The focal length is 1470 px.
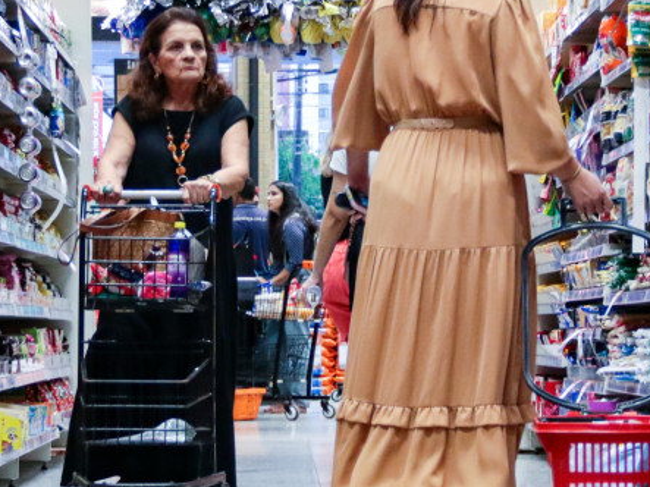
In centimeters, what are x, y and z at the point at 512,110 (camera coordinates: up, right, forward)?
(33, 46, 362)

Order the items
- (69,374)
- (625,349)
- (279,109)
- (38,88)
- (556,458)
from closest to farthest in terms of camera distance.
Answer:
(556,458), (625,349), (38,88), (69,374), (279,109)

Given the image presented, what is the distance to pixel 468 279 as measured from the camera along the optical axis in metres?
3.67

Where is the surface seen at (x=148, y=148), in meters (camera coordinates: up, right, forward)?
(0.33, -0.61, 5.06)

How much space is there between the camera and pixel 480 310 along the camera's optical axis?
144 inches

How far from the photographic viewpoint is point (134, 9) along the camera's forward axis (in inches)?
294

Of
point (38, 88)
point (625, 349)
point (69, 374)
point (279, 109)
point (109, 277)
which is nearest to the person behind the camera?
point (109, 277)

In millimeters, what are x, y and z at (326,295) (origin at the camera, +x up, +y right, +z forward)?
(-267, 8, 7591)

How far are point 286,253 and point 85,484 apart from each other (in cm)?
596

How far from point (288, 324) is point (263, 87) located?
3320mm

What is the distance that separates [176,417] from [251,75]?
34.4 ft

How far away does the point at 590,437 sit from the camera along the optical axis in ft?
10.7

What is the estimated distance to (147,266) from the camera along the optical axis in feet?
15.0

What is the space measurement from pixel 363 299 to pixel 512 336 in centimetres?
40

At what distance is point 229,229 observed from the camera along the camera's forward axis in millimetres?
5040

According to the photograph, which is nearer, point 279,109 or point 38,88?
point 38,88

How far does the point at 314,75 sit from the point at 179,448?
10495mm

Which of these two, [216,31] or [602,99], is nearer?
[602,99]

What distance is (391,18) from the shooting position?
3.82 m

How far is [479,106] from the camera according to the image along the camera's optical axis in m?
3.71

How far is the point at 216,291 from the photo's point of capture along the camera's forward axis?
482cm

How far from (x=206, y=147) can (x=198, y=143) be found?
30mm
